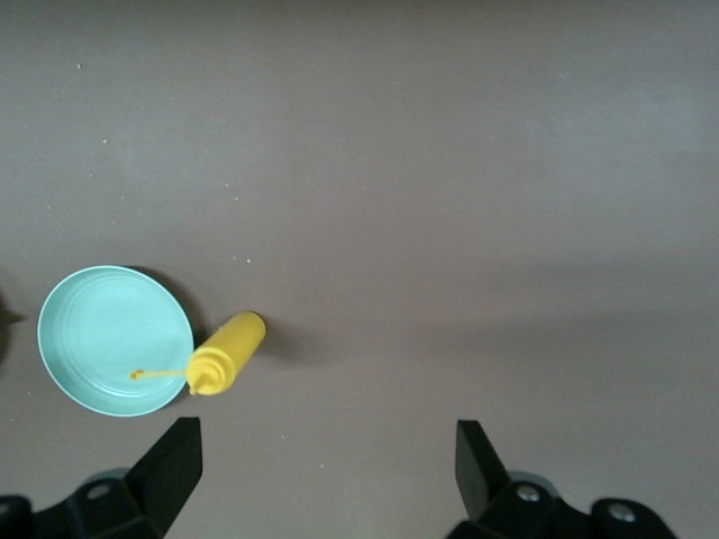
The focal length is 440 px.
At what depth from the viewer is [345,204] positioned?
526 mm

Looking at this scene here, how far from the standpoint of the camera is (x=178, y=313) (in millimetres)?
542

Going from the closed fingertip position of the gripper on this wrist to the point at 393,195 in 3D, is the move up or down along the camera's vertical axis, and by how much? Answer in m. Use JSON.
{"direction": "up", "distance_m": 0.150}

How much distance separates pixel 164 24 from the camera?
0.497 metres

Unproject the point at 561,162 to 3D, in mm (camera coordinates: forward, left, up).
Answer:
(510, -235, 129)

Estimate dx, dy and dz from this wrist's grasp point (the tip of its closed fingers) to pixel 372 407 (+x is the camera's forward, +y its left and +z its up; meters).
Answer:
(0.407, -0.024, -0.119)

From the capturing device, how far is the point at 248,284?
21.54 inches

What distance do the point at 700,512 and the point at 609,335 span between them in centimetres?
28.5

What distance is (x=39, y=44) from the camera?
1.659 feet

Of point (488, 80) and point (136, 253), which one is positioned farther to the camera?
point (136, 253)

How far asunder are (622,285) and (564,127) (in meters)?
0.207

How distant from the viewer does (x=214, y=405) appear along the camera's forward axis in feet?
1.899

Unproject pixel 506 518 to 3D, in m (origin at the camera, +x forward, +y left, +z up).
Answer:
(0.095, -0.032, -0.054)

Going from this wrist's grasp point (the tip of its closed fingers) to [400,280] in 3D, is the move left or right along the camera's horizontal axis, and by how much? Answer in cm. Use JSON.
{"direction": "right", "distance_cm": 5.8}

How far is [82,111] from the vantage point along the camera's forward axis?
517 mm

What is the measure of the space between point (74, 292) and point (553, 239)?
60.0cm

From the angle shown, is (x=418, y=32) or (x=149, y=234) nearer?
(x=418, y=32)

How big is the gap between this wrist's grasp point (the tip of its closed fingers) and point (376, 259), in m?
0.381

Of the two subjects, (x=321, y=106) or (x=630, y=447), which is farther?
(x=630, y=447)

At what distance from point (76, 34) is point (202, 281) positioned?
12.63 inches

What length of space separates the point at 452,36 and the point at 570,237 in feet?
0.897

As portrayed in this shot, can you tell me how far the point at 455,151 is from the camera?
51.2 cm

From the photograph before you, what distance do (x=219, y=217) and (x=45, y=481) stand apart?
1.503 feet

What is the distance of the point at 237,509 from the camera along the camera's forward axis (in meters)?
0.605

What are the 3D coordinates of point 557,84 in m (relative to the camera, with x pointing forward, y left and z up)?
(0.496, -0.225, 0.215)
